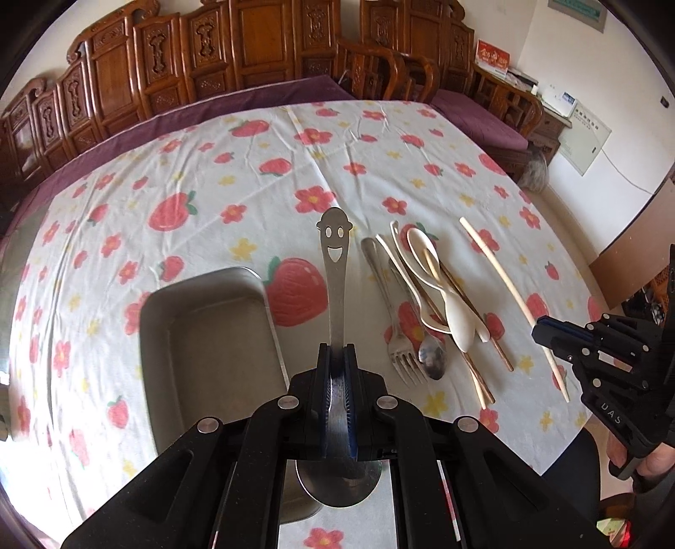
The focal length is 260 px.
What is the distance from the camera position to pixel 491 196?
15.04 inches

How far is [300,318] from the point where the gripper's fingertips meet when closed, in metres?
0.126

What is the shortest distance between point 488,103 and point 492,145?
515 millimetres

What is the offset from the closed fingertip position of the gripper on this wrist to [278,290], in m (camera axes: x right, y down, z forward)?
(-0.061, -0.032, 0.133)

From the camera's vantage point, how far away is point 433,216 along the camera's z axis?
336 millimetres

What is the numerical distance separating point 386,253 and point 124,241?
14.55 inches

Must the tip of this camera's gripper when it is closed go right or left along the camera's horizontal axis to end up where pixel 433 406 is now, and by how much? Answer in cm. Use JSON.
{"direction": "right", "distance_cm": 9.1}

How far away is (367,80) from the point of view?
687mm

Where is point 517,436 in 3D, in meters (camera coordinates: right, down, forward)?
(0.199, 0.164, 0.199)

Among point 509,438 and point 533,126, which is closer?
point 509,438

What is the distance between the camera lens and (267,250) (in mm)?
286

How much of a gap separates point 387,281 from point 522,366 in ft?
0.641

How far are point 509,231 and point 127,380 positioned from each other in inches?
21.91

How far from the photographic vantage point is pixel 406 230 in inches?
12.50

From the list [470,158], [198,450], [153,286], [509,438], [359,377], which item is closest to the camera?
[198,450]

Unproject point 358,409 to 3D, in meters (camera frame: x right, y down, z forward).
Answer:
(0.007, 0.040, 0.078)

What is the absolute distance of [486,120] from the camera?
818mm

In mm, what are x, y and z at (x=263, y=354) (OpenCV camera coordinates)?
(-68, 62, 230)

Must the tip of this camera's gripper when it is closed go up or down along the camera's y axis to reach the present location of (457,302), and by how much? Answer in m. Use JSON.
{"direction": "up", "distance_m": 0.020}

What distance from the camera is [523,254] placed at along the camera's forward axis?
1.059 ft

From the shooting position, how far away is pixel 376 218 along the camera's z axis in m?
0.323

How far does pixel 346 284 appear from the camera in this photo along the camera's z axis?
0.273 meters

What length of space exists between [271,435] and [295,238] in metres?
0.255

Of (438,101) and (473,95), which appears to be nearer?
(438,101)

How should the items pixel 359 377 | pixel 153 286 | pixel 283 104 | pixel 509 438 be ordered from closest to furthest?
1. pixel 359 377
2. pixel 509 438
3. pixel 153 286
4. pixel 283 104

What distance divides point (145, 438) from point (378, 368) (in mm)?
249

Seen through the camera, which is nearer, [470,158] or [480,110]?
[470,158]
